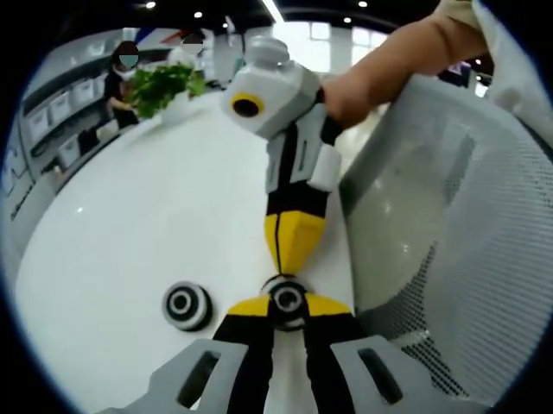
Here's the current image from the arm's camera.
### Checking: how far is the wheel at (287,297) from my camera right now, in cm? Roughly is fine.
Approx. 12 centimetres.

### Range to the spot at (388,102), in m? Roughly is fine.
Approx. 0.18 metres.

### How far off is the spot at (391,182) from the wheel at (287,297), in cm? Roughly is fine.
Approx. 17 centimetres.

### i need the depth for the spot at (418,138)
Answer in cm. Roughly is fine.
Approx. 15 centimetres.

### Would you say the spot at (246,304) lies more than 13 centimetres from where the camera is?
No.

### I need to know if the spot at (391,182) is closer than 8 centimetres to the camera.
No.

